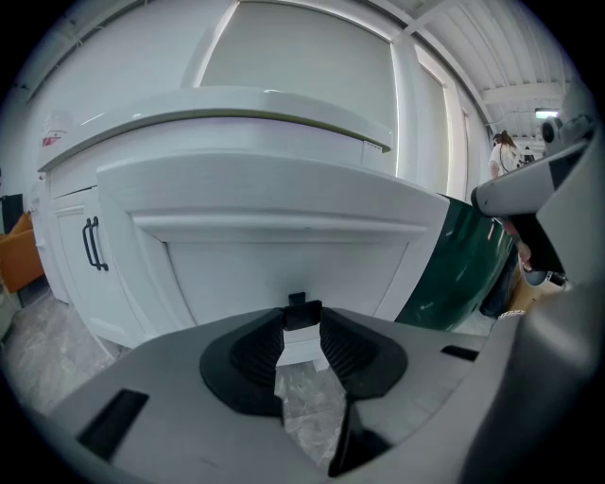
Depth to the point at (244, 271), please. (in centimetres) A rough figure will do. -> approximately 9 centimetres
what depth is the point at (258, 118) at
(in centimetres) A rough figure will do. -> approximately 19 centimetres
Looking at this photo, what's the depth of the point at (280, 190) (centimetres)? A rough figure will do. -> approximately 8 centimetres
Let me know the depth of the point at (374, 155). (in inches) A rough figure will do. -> approximately 10 inches
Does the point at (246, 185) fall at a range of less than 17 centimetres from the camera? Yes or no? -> yes
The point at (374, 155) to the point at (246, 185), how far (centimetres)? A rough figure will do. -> approximately 30 centimetres
